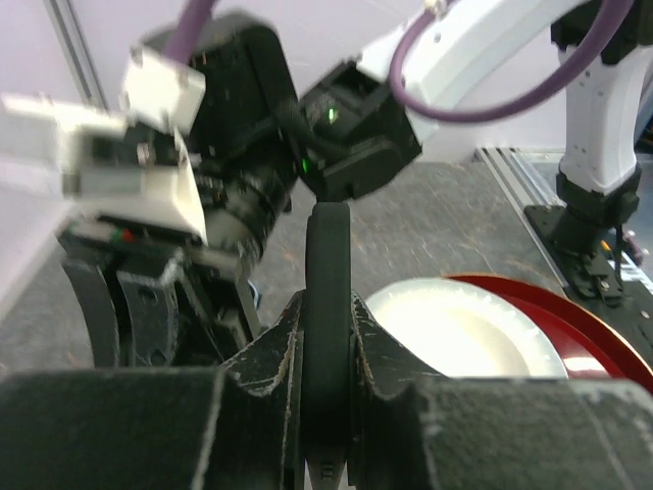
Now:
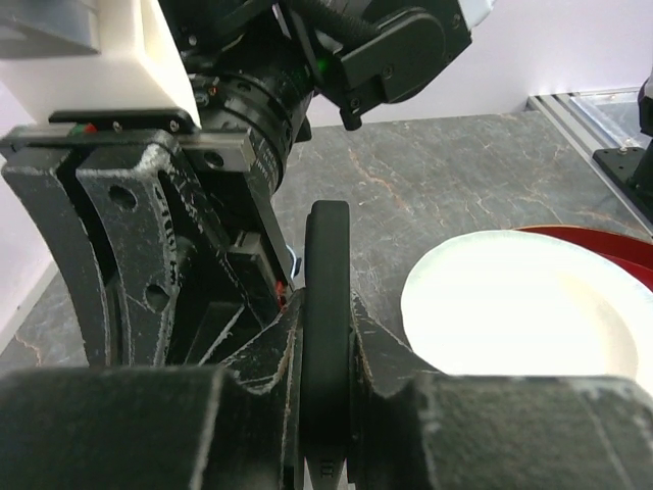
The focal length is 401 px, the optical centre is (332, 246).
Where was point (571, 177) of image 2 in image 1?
[504, 228]
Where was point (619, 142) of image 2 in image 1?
[546, 199]
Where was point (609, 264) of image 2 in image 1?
[519, 314]
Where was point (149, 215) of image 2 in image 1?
[163, 309]
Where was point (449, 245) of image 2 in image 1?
[393, 287]
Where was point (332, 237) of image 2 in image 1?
moved
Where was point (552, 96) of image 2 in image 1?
[496, 150]
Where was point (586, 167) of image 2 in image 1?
[517, 220]
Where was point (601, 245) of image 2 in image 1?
[520, 293]
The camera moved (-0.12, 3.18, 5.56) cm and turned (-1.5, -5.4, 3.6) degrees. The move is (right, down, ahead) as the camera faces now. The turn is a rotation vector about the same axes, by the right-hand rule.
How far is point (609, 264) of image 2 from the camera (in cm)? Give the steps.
Same point in image 1: (519, 314)
Lens distortion: small
Corrected for the turn = (519, 314) rotated by (1.5, 5.4, -3.6) degrees = (570, 293)
Parallax in x = 570 - 609 = -39 px
Pixels from centre = 570 - 332 = 238 px
Depth = (focal length * move right - pixels from centre * move ahead) / parallax = (401 * (-0.12) - 238 * 5.56) / (-39) = (-48.12 - 1323.28) / (-39) = -1371.4 / (-39) = 35.2 cm
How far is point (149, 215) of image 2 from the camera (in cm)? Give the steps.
Same point in image 1: (163, 309)
Lens distortion: small
Corrected for the turn = (163, 309) rotated by (1.5, 5.4, -3.6) degrees = (210, 305)
Parallax in y = 305 - 215 = 90 px
Pixels from centre = 305 - 246 = 59 px
Depth = (focal length * move down - pixels from centre * move ahead) / parallax = (401 * 3.18 - 59 * 5.56) / 90 = (1275.18 - 328.04) / 90 = 947.14 / 90 = 10.5 cm
